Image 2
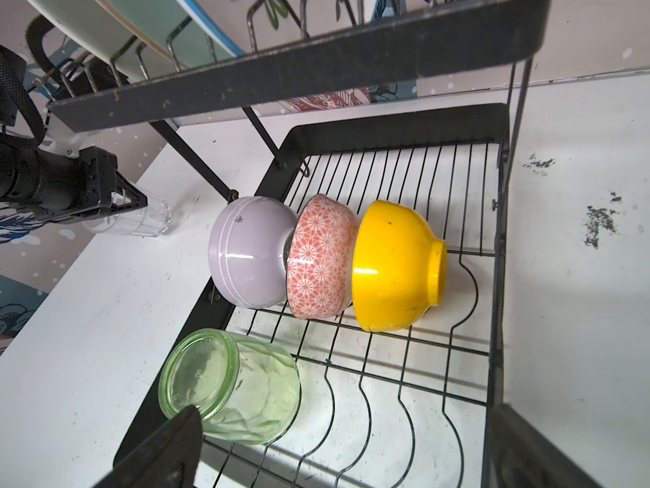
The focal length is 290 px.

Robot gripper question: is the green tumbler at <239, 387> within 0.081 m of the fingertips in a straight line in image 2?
Nope.

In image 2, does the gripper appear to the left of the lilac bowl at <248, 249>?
Nope.

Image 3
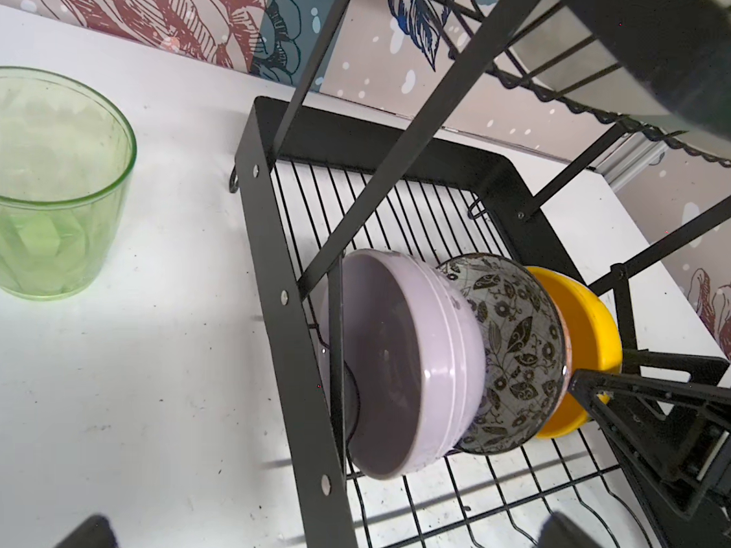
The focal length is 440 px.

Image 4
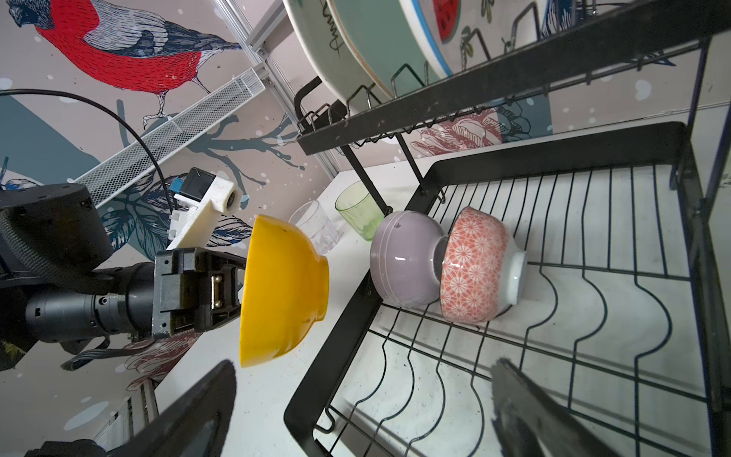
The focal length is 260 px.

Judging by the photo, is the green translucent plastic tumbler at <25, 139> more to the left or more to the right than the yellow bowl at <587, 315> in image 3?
left

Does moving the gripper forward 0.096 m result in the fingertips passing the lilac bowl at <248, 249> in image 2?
Nope.

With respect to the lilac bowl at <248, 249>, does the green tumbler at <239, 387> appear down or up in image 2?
down

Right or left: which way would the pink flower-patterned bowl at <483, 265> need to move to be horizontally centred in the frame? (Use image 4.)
left

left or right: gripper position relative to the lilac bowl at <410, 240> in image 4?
left

